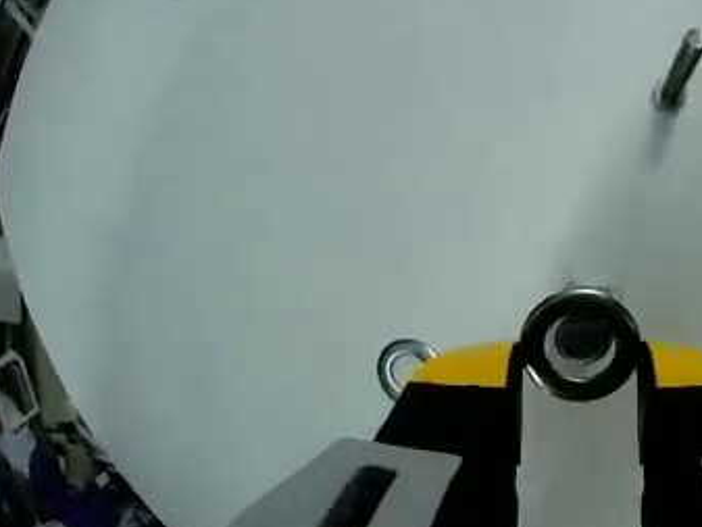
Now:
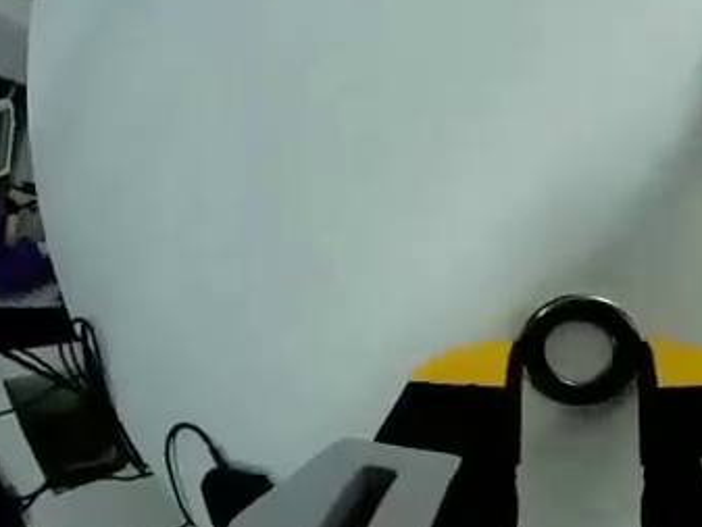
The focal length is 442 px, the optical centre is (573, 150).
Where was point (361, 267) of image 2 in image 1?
hidden
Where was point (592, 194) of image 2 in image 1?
hidden
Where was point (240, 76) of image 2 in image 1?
[260, 396]
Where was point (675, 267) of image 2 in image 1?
[570, 452]
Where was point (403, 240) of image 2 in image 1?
hidden
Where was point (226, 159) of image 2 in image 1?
[280, 449]
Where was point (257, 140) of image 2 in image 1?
[295, 436]
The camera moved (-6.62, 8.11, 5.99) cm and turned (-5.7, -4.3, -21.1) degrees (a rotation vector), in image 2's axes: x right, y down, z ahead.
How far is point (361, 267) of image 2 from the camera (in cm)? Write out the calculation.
Same point in image 1: hidden, so can't triangulate
Estimated depth ≈ 12.8 cm
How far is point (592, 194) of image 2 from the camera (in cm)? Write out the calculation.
Same point in image 1: hidden, so can't triangulate
Estimated depth ≈ 13.0 cm
